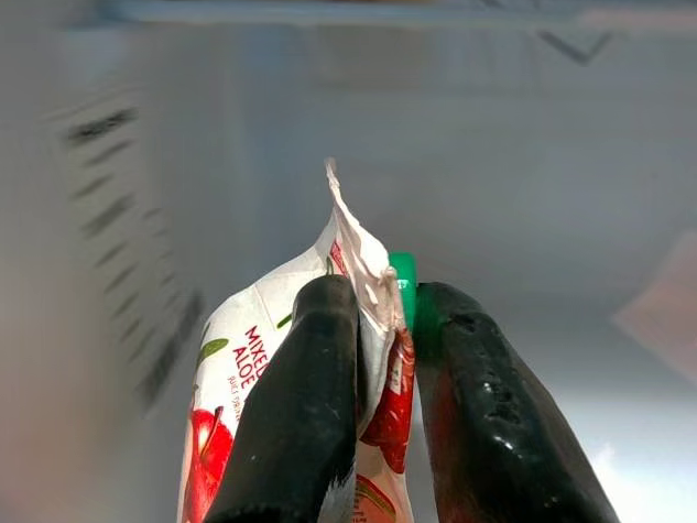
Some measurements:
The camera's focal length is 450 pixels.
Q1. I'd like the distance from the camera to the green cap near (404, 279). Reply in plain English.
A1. The z-distance from the camera to the green cap near (404, 279) is 8.8 cm.

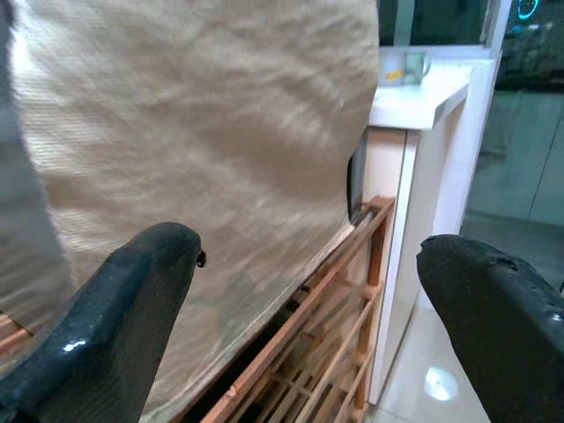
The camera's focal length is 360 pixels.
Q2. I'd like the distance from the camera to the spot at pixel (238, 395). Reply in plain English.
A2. The z-distance from the camera to the spot at pixel (238, 395) is 31.8 cm.

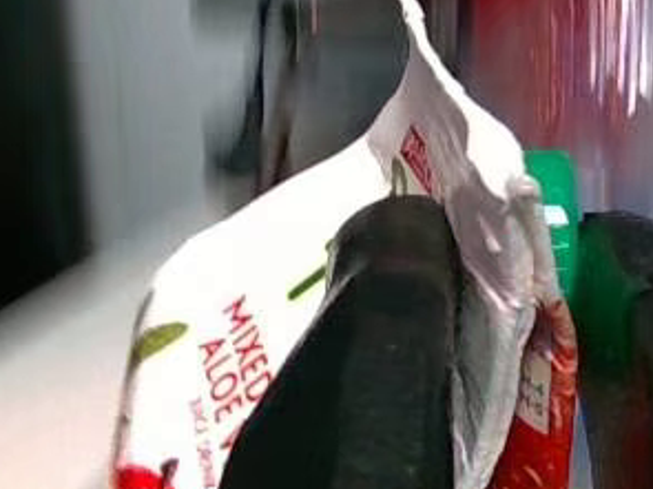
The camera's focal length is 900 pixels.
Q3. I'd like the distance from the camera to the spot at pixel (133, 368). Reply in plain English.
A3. The z-distance from the camera to the spot at pixel (133, 368) is 13.9 cm.

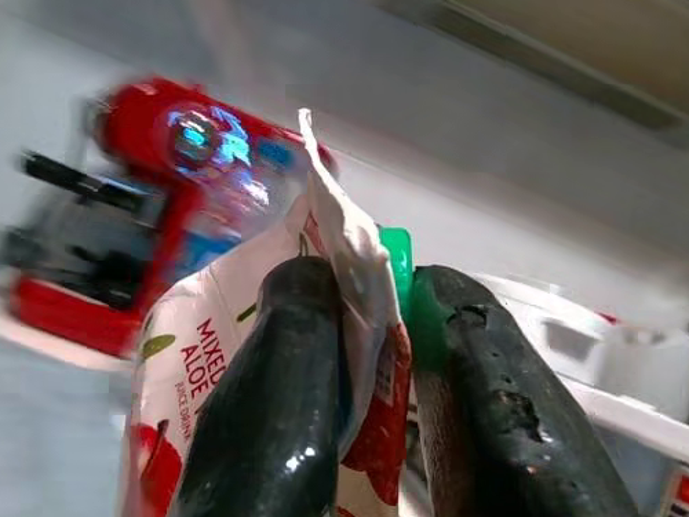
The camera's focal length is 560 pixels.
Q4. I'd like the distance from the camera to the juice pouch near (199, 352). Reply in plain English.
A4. The z-distance from the camera to the juice pouch near (199, 352) is 14.4 cm.

